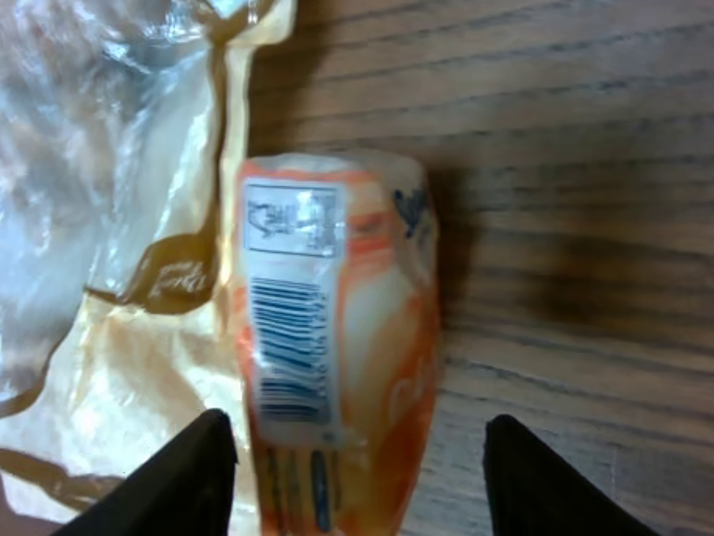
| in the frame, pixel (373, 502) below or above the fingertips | below |
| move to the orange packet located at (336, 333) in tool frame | left 0.2 inches / up 1.0 inches / back 0.1 inches |
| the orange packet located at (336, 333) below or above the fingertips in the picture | above |
